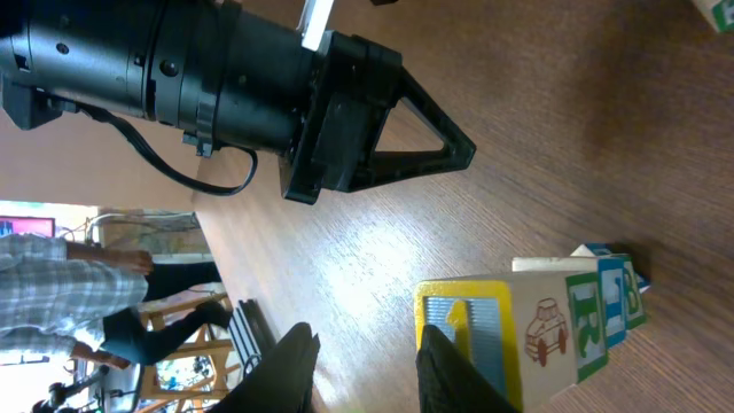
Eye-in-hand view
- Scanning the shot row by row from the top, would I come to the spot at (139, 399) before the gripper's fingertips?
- No.
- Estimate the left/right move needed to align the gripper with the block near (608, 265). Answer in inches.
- Roughly 3.4 inches right for the block near (608, 265).
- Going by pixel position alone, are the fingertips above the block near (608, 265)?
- No.
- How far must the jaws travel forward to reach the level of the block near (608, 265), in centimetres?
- Looks like 4.0 centimetres.
